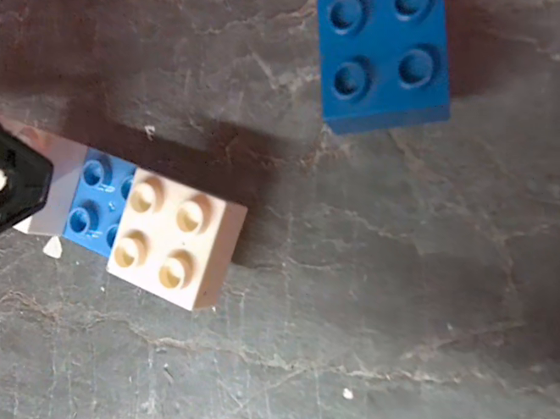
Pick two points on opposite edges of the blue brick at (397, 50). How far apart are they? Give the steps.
Physical size ≈ 3.1 cm
Edges: (321, 57), (447, 47)
Apparent size = √((447 - 321)² + (57 - 47)²) = 126 px
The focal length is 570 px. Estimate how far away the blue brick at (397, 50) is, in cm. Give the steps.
Distance from the camera = focal length · physical size / apparent size = 570 · 3.1 / 126 = 14.0 cm
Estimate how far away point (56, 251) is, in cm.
23.0
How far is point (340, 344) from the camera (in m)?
0.188
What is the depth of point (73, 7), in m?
0.229
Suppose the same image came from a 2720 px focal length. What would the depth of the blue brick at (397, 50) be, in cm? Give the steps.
Distance from the camera = focal length · physical size / apparent size = 2720 · 3.1 / 126 = 66.9 cm
